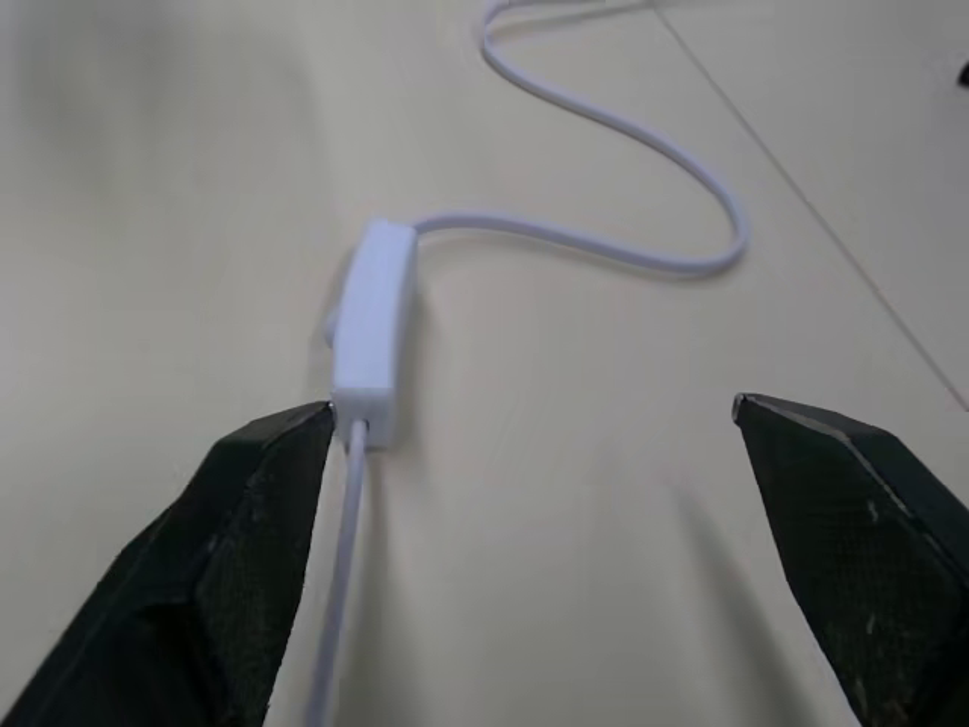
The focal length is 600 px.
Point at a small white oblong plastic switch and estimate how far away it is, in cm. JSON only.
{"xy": [379, 288], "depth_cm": 15.6}
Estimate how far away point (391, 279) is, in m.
0.158
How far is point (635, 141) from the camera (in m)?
0.255
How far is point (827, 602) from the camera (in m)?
0.076
